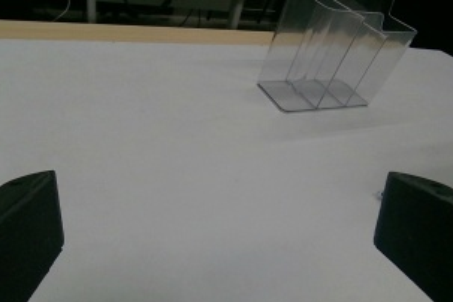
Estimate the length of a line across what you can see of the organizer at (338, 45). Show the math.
Real size ~ 14.0 cm
Edges: (266, 56), (401, 56)
Apparent size = 401 - 266 = 135 px
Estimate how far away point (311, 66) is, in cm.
30.0
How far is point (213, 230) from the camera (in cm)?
21.0
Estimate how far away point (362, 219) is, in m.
0.245
